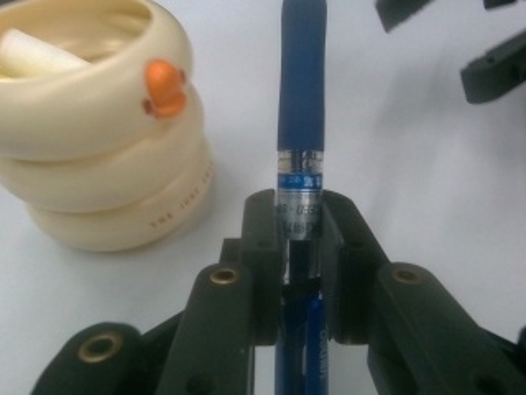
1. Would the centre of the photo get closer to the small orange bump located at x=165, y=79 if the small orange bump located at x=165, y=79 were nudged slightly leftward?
no
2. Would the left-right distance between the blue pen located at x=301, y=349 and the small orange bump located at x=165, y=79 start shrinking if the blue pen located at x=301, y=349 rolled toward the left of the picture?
yes
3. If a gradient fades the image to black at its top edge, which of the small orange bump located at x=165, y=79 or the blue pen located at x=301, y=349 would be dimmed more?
the small orange bump
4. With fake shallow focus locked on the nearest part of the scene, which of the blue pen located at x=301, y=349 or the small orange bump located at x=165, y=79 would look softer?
the small orange bump
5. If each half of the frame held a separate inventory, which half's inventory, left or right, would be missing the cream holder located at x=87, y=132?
right
